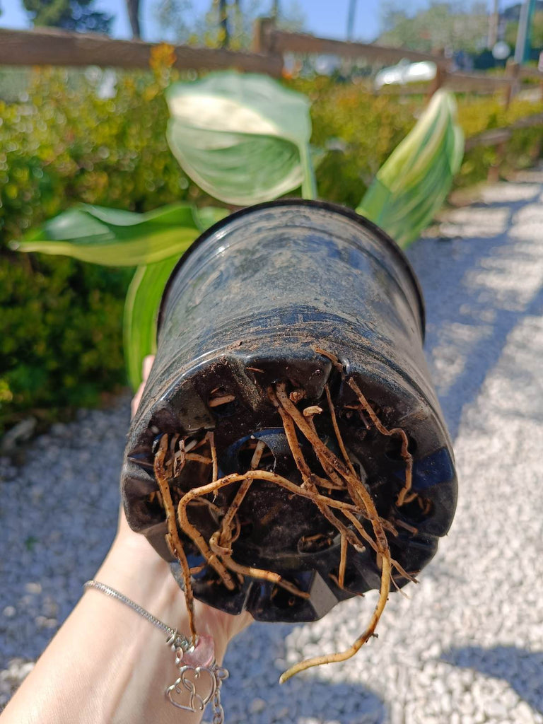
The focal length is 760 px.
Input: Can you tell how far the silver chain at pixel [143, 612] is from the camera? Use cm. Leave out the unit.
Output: 40.2
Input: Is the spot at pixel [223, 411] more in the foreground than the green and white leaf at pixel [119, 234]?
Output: Yes
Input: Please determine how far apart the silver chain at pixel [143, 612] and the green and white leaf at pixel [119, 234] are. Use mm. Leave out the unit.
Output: 272
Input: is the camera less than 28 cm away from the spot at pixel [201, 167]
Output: No
